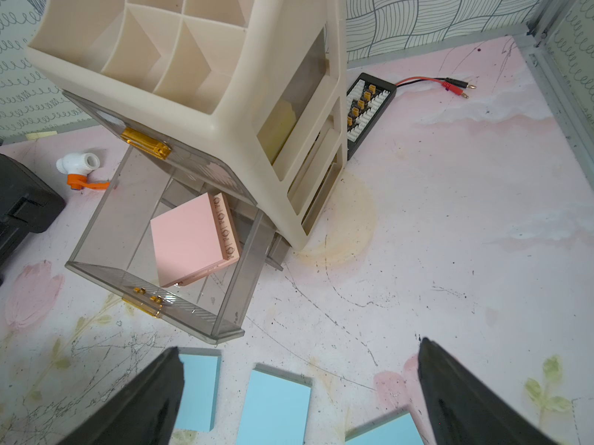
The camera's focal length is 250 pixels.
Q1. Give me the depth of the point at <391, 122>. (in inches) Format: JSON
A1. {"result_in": 15.9}

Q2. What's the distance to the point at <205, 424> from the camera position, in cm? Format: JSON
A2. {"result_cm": 30.6}

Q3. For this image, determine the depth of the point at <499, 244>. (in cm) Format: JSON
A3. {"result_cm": 31.5}

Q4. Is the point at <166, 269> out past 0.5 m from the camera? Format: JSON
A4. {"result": false}

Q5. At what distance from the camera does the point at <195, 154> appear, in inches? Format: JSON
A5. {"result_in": 6.4}

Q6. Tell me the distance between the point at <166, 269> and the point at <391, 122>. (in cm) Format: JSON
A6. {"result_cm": 38.0}

